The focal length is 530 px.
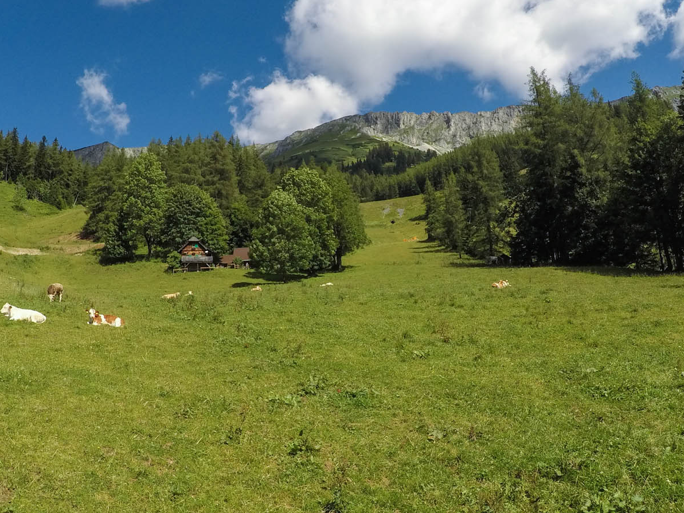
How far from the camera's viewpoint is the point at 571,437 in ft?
40.4

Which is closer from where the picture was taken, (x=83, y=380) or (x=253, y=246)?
(x=83, y=380)

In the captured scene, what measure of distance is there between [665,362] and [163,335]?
18.7 m

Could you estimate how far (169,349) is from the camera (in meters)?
20.3

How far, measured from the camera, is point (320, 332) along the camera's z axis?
898 inches

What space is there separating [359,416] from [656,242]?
42326mm

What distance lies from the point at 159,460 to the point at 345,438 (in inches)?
172

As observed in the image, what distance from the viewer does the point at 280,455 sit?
12.4m

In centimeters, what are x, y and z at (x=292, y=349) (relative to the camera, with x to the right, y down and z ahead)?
(-190, 356, 2017)

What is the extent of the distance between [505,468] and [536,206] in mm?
52513

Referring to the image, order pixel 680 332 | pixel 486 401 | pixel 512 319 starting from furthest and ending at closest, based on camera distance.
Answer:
pixel 512 319, pixel 680 332, pixel 486 401

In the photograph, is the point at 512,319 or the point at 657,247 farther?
the point at 657,247

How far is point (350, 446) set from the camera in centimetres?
1267

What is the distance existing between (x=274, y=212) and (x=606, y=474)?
54610 mm

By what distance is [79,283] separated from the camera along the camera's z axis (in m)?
61.9

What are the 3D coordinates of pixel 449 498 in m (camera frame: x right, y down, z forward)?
(2.11, 4.77, 10.53)

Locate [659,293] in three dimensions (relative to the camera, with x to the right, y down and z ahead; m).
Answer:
(17.41, 2.03, 29.28)

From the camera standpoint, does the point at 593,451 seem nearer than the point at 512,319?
Yes

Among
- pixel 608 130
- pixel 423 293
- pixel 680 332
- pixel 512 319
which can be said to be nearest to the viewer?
pixel 680 332

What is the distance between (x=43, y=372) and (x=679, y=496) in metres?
16.5

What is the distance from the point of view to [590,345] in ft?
62.4

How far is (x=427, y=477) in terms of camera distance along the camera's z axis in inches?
443

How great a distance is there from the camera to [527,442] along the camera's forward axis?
12.3m
